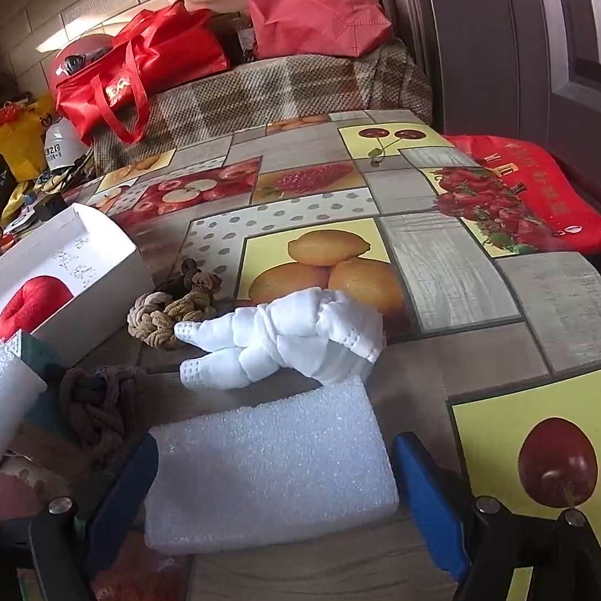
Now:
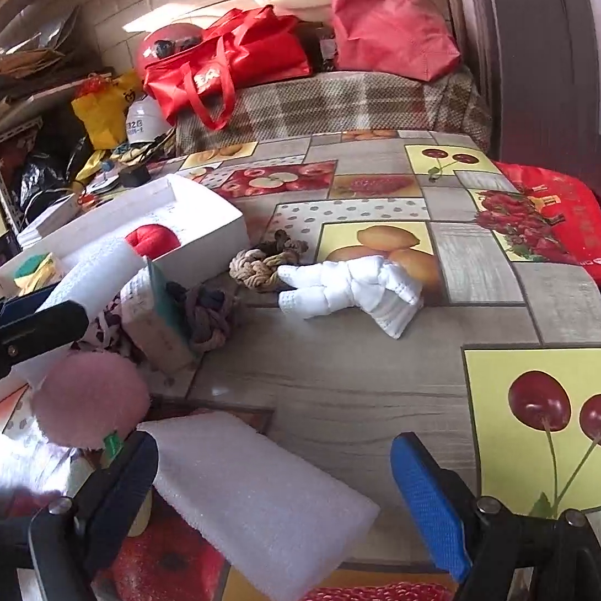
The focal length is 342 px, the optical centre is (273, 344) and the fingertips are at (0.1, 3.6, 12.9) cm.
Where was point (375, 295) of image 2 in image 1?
[314, 353]
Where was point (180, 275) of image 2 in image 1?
[69, 343]
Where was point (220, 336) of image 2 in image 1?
[112, 435]
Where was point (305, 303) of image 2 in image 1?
[214, 376]
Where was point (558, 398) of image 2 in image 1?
[581, 452]
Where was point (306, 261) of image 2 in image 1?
[224, 295]
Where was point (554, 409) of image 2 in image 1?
[578, 470]
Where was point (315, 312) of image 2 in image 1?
[231, 387]
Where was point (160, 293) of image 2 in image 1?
[36, 384]
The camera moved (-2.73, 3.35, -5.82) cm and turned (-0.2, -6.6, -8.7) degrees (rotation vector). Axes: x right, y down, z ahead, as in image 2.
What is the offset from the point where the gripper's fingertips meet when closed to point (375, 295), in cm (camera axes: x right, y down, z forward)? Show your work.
Same point in image 1: (314, 353)
Lens distortion: small
With the camera's turn undone = (314, 353) rotated by (0.2, 6.6, 8.7) degrees = (353, 361)
Disparity in y = 361 - 295 = 66 px
Pixels from centre = 361 - 344 = 17 px
Depth = (focal length * move down - pixels from centre * move ahead) / disparity = (342 * 3.35 - 17 * (-5.82)) / 66 = (1145.7 - (-98.94)) / 66 = 1244.64 / 66 = 18.9 cm
Right of the camera ≈ 5.9 cm
Down from the camera ≈ -2.8 cm
Offset = (right, down, depth) - fingertips = (5.9, -2.8, 18.9) - (0.1, 3.6, 12.9) = (5.8, -6.4, 6.0) cm
Between the fingers? no
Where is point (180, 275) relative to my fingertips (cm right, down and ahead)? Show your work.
Same point in image 1: (69, 343)
Lens distortion: too large to triangulate
Depth by eye ≈ 26.2 cm
Right of the camera ≈ -7.5 cm
Down from the camera ≈ -5.5 cm
Offset = (right, down, depth) - fingertips = (-7.5, -5.5, 26.2) - (0.1, 3.6, 12.9) = (-7.6, -9.1, 13.3) cm
Between the fingers? no
